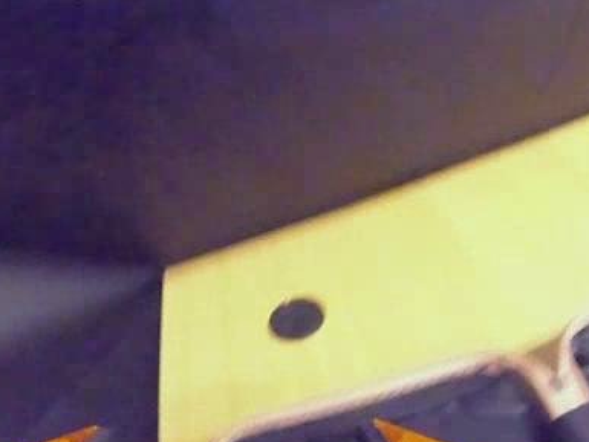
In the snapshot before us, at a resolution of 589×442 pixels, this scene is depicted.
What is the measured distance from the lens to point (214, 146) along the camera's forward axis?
1.125 ft

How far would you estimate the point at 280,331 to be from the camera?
386 millimetres

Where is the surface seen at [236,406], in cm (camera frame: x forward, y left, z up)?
(34.5, 4.0, -16.0)

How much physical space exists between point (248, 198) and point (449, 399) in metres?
0.237

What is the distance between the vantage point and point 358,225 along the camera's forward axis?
1.457ft

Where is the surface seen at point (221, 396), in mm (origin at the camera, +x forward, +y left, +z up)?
(355, 54, -156)

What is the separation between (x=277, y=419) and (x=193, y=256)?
0.220 m

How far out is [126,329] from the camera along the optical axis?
45.4 cm

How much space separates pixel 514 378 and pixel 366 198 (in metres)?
0.241

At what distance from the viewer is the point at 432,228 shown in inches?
16.41

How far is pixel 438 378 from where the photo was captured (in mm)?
259

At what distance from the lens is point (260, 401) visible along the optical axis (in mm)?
343

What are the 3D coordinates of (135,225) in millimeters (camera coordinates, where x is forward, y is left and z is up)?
(386, 130, -5)

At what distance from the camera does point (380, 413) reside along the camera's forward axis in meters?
0.259

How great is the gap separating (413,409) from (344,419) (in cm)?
4.0

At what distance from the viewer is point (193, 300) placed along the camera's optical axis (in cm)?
43.3

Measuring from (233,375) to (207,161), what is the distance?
190 millimetres

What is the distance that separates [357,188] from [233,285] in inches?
5.79
